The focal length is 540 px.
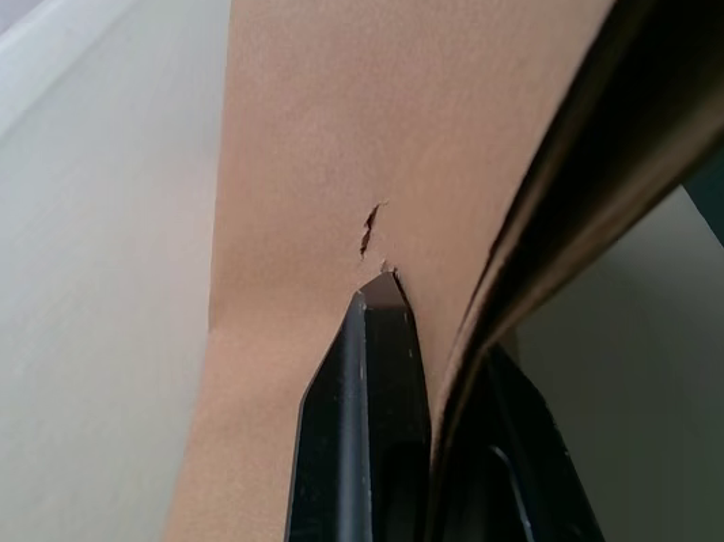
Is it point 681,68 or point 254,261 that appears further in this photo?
point 254,261

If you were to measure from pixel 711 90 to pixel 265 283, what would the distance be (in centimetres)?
10.1

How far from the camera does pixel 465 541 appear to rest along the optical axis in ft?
0.212

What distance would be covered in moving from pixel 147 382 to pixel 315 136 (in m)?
0.092

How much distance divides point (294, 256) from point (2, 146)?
0.187m

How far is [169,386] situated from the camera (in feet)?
0.518

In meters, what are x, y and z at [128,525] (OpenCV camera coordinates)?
(-0.058, 0.063, 0.132)

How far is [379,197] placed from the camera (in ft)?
0.340

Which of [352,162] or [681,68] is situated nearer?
[681,68]

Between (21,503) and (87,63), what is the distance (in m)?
0.238

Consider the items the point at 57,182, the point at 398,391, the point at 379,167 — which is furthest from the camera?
the point at 57,182

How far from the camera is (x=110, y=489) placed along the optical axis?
13.9 centimetres

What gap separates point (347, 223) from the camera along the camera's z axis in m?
0.113

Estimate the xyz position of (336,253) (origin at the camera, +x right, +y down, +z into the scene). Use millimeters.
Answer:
(-6, -4, 116)

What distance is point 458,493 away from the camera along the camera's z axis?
66mm

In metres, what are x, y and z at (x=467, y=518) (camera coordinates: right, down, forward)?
(0.013, 0.030, 0.065)

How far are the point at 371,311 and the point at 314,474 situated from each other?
0.024m

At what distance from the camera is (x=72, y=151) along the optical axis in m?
0.234

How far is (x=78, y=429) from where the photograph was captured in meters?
0.151

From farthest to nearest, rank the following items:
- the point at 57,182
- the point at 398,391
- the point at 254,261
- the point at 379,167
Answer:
the point at 57,182 > the point at 254,261 > the point at 379,167 > the point at 398,391

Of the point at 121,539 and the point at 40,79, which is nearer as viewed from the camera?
the point at 121,539

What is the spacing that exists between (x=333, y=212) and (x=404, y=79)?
3.2 centimetres

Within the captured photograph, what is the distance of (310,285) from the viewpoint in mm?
123
